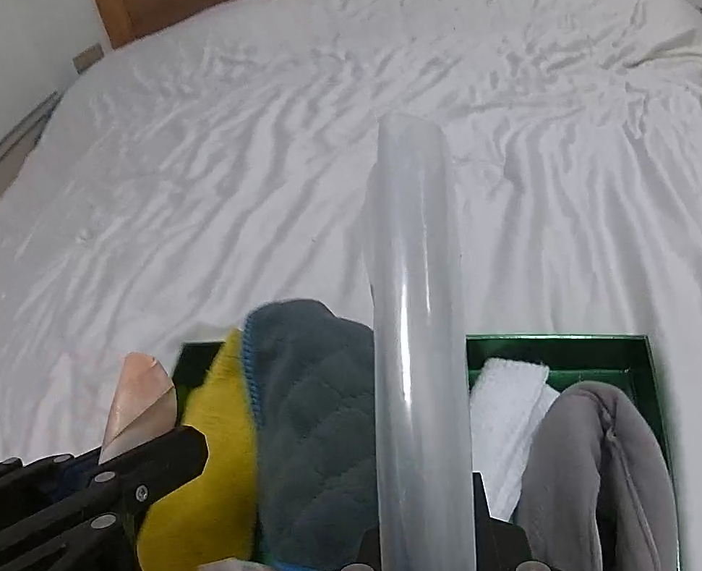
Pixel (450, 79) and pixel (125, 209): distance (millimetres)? 496 mm
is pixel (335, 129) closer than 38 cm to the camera no
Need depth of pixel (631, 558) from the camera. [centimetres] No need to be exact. 14 cm
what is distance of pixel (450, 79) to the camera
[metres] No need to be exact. 0.62 m
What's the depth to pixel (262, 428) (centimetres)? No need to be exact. 26 cm
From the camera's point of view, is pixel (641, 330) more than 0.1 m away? yes
